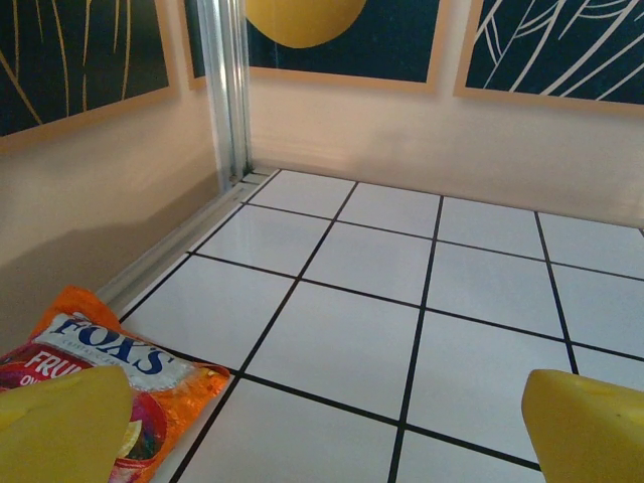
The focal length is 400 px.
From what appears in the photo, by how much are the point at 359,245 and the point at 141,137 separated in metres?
0.239

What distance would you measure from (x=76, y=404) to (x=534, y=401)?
9.7 centimetres

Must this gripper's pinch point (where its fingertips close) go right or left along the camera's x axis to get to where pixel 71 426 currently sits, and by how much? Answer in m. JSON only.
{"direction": "left", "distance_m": 0.048}

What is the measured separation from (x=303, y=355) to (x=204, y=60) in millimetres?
371

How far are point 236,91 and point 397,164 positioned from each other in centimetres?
21.8

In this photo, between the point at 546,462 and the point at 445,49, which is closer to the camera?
the point at 546,462

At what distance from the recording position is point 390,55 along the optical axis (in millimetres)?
433

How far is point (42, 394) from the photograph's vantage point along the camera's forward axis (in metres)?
0.076

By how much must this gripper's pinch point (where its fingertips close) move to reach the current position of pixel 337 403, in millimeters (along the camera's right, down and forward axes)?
(9, 57, 134)

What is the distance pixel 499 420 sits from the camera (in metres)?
0.221

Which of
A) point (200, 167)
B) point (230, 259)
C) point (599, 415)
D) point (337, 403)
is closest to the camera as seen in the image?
point (599, 415)

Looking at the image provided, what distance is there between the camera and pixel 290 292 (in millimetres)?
309

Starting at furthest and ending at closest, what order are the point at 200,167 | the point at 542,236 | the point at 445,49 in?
the point at 200,167
the point at 445,49
the point at 542,236

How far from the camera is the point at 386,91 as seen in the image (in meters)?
0.451

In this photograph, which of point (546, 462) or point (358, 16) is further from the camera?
point (358, 16)

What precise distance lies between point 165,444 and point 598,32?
477mm

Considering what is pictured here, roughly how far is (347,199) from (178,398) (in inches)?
11.45

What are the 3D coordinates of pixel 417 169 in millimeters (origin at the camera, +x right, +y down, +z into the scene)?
(118, -90, 483)

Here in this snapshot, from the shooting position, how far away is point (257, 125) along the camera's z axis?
52.1cm

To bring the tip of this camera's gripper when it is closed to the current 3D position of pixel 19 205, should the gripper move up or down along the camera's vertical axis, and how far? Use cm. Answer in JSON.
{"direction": "up", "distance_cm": 6.2}

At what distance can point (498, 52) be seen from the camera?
40.0 centimetres

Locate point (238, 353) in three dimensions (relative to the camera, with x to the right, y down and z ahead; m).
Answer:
(-0.052, 0.071, 0.255)

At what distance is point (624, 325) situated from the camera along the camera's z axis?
0.940 feet

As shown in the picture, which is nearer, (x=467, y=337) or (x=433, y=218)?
(x=467, y=337)

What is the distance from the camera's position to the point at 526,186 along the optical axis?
1.481 ft

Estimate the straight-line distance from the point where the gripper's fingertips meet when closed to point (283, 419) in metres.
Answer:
0.141

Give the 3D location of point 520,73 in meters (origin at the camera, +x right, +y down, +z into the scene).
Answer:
(0.205, -0.173, 0.403)
